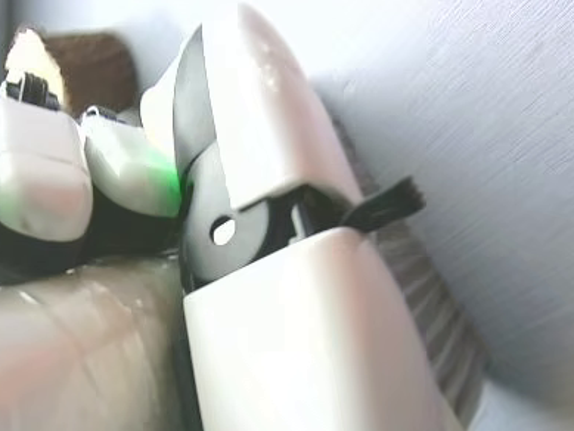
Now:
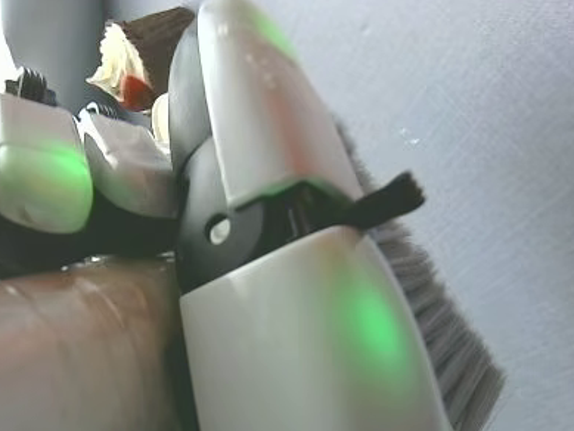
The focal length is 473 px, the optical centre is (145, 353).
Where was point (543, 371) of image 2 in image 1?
out of view
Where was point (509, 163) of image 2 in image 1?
[515, 259]
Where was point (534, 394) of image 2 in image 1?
out of view
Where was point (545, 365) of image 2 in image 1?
out of view
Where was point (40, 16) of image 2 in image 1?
out of view
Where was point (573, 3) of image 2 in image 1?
out of view
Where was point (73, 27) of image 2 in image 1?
out of view
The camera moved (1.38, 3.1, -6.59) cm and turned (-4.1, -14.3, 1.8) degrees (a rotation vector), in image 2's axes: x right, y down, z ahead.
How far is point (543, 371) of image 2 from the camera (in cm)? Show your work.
Same point in image 1: out of view, so can't triangulate
Depth by eye ≈ 22.6 cm
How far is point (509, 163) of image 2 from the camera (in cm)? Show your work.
Same point in image 1: (515, 259)
Lens distortion: too large to triangulate
Depth by eye ≈ 18.7 cm
